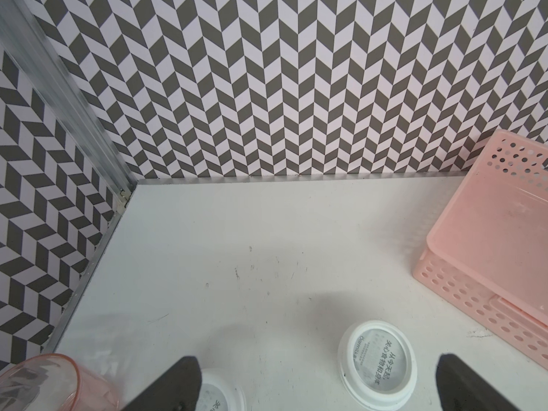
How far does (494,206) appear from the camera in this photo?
0.41 m

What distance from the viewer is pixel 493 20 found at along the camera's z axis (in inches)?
12.46

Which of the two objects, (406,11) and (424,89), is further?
(424,89)

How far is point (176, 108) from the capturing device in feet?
1.40

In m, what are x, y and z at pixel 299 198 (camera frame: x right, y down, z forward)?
(0.049, -0.009, 0.443)

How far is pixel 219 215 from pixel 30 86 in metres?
0.28

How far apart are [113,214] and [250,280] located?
303 millimetres

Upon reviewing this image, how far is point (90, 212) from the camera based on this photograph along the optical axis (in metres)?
0.45

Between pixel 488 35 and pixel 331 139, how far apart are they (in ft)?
0.85

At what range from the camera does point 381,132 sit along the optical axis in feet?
1.43

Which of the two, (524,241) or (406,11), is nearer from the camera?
(406,11)

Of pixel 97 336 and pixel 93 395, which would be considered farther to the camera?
pixel 97 336

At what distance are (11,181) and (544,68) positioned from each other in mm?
758

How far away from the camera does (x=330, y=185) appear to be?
1.511 feet

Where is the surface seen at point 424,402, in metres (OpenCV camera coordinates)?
(0.163, 0.199, 0.238)

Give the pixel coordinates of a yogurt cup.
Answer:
(217,403)

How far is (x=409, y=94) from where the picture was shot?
0.39 meters

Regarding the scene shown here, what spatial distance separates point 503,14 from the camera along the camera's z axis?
0.31 metres
